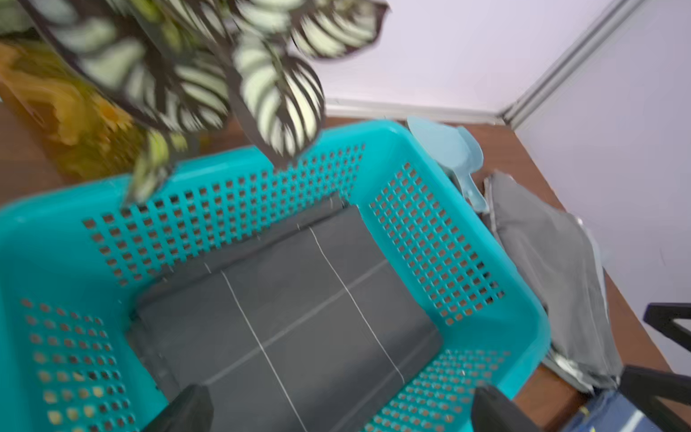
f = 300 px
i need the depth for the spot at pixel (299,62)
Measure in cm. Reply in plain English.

14.9 cm, roughly.

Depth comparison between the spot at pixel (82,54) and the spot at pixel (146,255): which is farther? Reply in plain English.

The spot at pixel (146,255) is farther.

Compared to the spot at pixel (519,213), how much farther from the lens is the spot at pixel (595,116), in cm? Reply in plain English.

8.9 cm farther.

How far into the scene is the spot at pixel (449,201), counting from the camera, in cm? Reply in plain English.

Depth: 31.2 cm.

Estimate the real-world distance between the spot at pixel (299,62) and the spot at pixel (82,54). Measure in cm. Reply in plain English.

Roughly 8.5 cm.

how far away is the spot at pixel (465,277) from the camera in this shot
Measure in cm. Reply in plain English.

Roughly 31.9 cm.

